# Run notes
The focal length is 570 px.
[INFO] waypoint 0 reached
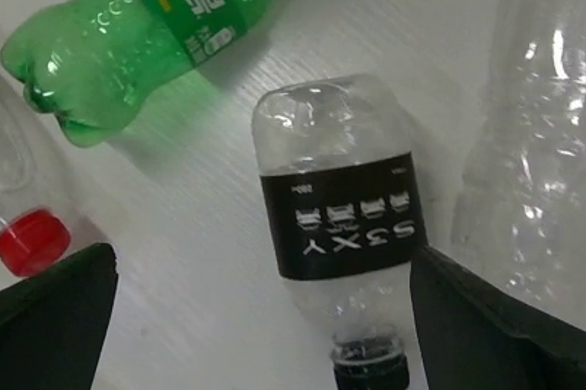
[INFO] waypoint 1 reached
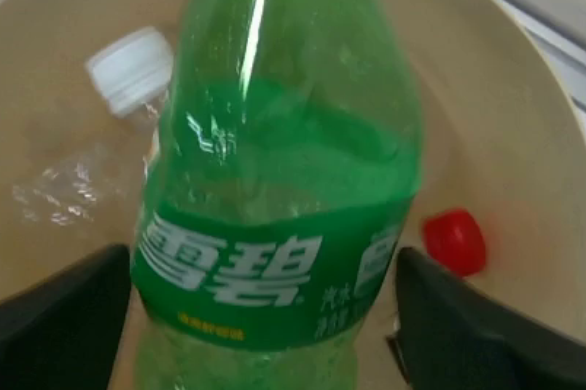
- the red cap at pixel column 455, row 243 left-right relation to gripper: Right
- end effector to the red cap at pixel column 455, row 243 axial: 2.4 in
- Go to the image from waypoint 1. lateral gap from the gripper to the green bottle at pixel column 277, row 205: Right: 0.2 in
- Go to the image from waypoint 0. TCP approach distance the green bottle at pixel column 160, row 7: 5.0 in
